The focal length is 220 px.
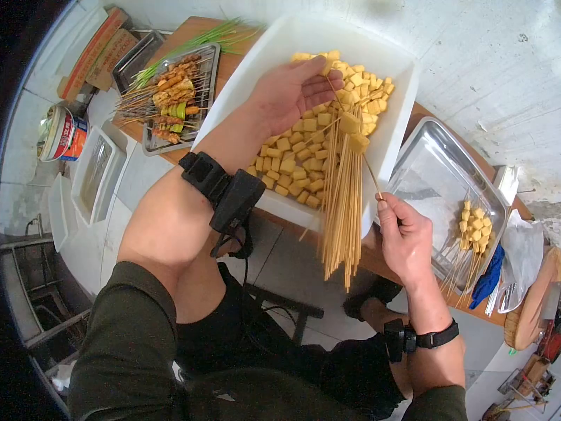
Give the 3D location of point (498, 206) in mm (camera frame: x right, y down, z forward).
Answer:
(598, -12, 367)

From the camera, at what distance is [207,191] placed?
22.9cm

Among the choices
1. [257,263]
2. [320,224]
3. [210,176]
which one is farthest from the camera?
[257,263]

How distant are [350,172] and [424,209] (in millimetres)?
235

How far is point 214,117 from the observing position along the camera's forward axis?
1.085ft

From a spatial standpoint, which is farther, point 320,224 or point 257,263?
point 257,263

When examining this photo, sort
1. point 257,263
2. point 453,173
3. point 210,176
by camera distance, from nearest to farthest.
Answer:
point 210,176, point 453,173, point 257,263

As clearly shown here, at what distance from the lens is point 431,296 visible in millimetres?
218

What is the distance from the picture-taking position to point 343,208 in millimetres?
323

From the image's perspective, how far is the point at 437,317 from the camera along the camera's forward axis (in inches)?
8.15

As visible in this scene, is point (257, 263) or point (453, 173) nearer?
point (453, 173)

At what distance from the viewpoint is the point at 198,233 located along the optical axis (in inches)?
9.20

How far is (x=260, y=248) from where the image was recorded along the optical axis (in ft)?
2.49

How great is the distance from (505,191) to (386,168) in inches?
17.74

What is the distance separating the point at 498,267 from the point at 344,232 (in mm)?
553

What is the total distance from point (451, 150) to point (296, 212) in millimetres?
425

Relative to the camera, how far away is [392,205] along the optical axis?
25.8 cm

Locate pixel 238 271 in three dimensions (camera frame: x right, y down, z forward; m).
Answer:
(-0.160, 0.220, 0.763)

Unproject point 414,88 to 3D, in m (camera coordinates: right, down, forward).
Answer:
(0.244, -0.239, 0.304)

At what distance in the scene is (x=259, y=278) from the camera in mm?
753

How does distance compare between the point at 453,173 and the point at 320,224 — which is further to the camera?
the point at 453,173

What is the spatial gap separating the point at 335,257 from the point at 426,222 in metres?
0.14

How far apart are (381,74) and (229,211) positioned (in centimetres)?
45.8
